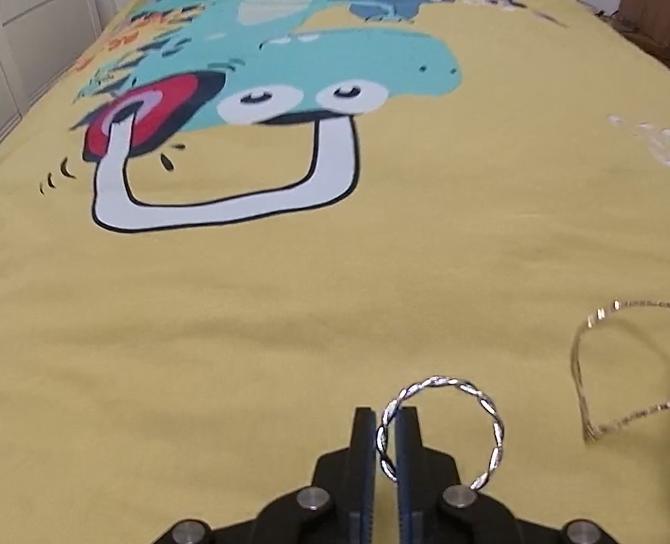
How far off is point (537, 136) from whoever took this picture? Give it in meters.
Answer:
0.315 m
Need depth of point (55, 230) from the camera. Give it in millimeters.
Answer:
303 mm
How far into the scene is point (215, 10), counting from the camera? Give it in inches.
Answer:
29.6 in
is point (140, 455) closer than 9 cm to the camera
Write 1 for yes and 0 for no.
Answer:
0
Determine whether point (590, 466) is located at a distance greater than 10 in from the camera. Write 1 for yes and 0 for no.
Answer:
0
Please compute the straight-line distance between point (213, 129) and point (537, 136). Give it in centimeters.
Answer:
29.5 cm
